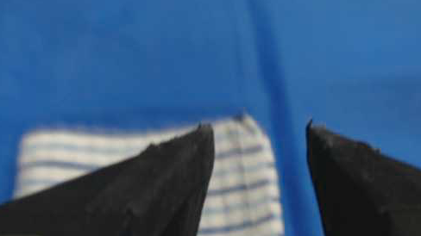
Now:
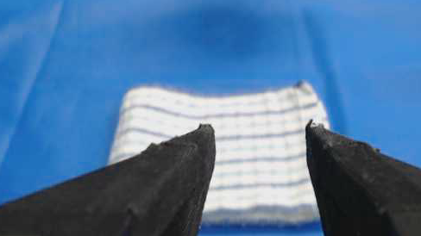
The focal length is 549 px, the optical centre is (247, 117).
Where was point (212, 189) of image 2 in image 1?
out of view
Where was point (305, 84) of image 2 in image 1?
[248, 118]
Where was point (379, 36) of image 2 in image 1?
[337, 26]
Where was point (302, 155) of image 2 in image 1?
[244, 222]
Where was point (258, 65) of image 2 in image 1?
[191, 75]
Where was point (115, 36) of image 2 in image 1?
[12, 35]
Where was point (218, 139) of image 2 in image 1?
hidden
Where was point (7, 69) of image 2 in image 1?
out of view
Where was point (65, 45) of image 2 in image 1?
out of view
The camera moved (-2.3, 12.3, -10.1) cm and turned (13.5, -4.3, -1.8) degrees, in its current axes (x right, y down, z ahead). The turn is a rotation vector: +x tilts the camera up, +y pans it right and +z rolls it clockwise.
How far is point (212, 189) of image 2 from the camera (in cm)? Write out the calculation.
Match in image 1: out of view, so can't triangulate
Depth ≈ 41.5 cm
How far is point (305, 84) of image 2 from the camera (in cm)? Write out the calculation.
Match in image 1: (248, 118)
Lens distortion: small
Corrected for the turn = (248, 118) rotated by (-13.5, 4.3, 1.8) degrees = (288, 251)
Disparity in y = 251 - 84 = 167 px
Pixels from centre = 251 - 117 = 134 px
Depth = (focal length * move down - pixels from centre * move ahead) / disparity = (549 * 12.3 - 134 * (-10.1)) / 167 = (6752.7 - (-1353.4)) / 167 = 8106.1 / 167 = 48.5 cm
